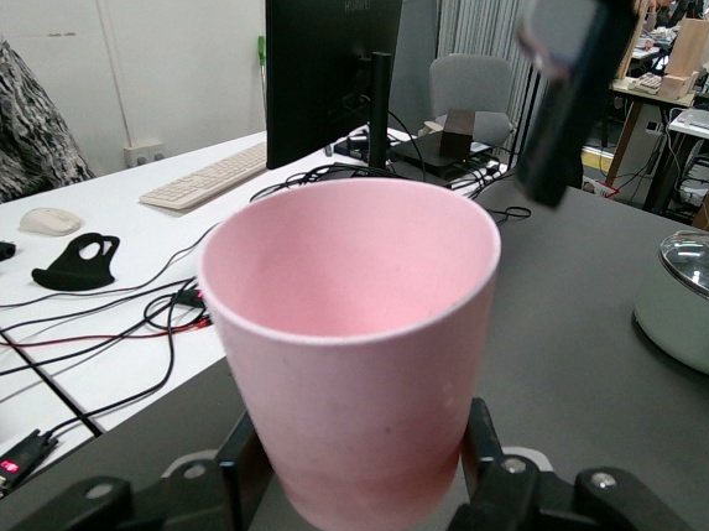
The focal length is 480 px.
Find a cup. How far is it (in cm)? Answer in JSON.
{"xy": [348, 287], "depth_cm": 15.6}
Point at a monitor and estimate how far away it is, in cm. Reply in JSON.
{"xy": [330, 24], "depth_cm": 88.0}
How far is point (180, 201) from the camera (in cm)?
103.4
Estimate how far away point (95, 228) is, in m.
0.942
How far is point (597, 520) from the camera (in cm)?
9.7
